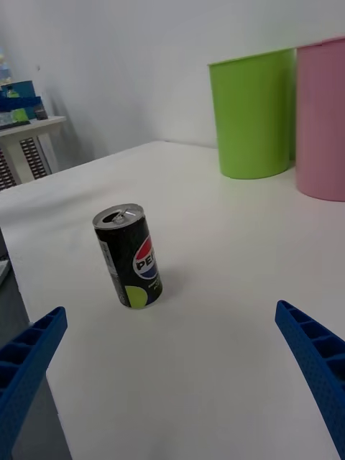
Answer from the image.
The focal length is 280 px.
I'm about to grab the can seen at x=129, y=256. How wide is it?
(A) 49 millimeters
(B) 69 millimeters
A
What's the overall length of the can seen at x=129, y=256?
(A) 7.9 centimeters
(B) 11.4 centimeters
B
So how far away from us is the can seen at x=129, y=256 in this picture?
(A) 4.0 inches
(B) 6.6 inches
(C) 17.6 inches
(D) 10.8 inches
D
